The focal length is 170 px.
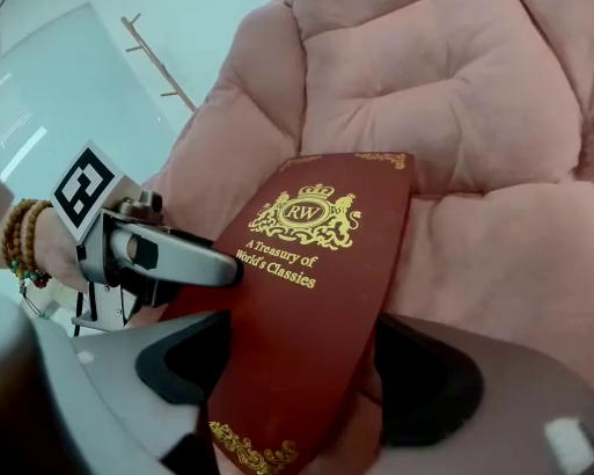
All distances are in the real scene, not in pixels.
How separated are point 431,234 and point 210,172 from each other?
29.7 centimetres

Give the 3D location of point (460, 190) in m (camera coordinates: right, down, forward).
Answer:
(0.198, -0.056, 0.161)

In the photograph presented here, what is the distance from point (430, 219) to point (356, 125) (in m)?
0.17

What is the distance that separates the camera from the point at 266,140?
26.3 cm

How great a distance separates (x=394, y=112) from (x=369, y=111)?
1.52 inches

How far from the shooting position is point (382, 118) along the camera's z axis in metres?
0.20

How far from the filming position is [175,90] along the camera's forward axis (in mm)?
747

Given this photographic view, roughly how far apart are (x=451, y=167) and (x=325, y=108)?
8.58 inches

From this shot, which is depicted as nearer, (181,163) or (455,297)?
(455,297)

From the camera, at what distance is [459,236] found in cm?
14.0

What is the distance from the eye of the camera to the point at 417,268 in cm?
16.2

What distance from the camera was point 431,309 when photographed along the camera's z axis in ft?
0.43

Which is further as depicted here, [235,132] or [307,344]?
[235,132]

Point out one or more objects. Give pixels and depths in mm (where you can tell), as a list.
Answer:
- red book (308, 311): 102 mm
- pink padded seat (493, 112)

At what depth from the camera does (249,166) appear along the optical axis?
249mm

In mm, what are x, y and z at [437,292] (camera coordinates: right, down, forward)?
(132, 54, 136)

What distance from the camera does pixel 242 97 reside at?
271mm

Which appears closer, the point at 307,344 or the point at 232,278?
the point at 307,344
